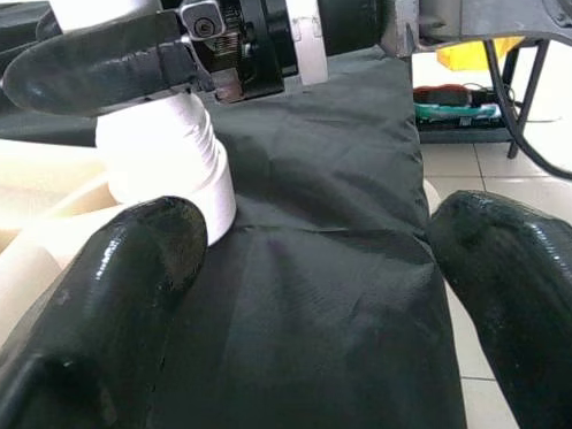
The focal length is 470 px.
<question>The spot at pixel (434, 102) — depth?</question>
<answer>944 millimeters.</answer>
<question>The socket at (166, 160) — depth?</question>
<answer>183 millimeters.</answer>
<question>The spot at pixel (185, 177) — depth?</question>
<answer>192 millimeters.</answer>
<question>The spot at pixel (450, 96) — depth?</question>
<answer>930 millimeters.</answer>
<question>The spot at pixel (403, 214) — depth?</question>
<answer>219 millimeters.</answer>
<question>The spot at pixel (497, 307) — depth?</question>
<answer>77 millimeters.</answer>
